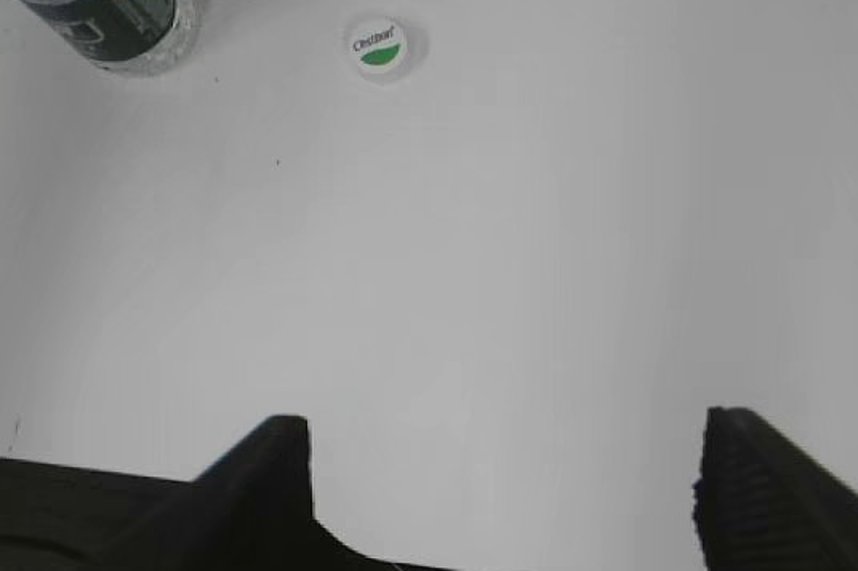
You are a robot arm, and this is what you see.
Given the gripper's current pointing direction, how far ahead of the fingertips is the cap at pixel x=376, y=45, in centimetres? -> 32.1 centimetres
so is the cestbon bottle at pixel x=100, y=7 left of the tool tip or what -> yes
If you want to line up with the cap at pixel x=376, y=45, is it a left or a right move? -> left
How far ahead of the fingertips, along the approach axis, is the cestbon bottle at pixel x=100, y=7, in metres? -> 0.276 metres
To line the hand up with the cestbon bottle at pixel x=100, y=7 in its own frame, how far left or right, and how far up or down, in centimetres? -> left 17.4 centimetres, up 5.0 centimetres
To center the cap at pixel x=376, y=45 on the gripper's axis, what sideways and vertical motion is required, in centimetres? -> left 6.0 centimetres, up 2.9 centimetres
